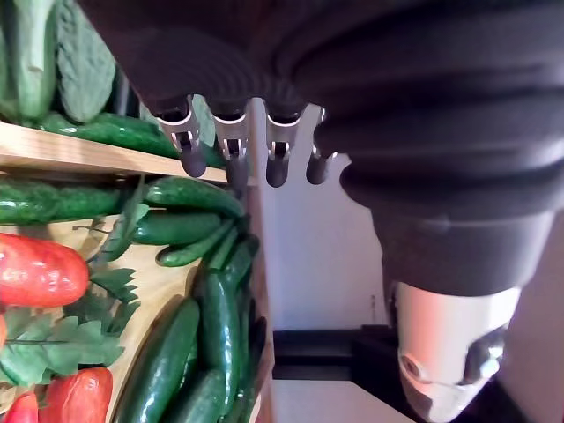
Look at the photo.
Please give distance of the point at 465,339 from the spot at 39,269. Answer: 19.7 cm
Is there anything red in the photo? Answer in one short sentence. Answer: Yes, there are red items at the lower left.
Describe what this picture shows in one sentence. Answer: A dark robotic hand with metal-jointed fingers hangs over wooden compartments holding green and red vegetables and some leaves.
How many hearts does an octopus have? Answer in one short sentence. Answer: An octopus has three hearts.
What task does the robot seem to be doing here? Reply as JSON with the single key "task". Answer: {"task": "reaching over a wooden bin of produce, possibly to pick or sort items"}
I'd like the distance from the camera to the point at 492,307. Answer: 6.2 cm
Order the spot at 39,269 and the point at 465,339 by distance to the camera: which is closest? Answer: The point at 465,339
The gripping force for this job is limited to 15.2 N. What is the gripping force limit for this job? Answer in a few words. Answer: 15.2 N
